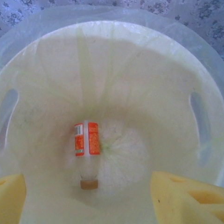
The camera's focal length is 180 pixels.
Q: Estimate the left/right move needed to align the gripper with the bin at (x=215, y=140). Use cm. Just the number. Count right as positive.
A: 12.6
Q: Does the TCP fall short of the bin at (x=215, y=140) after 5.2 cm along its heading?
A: Yes.
